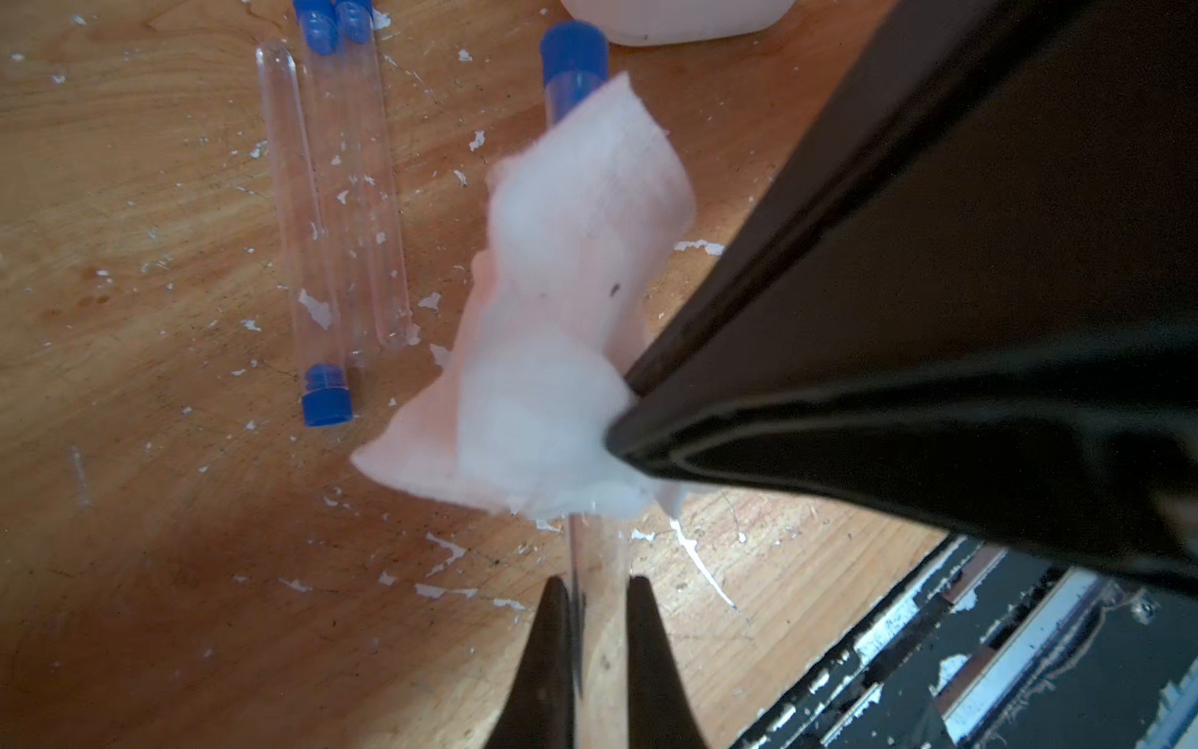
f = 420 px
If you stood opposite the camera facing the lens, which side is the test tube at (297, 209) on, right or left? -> right
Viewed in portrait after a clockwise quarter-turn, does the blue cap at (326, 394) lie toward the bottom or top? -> top
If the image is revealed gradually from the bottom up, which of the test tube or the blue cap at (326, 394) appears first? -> the blue cap
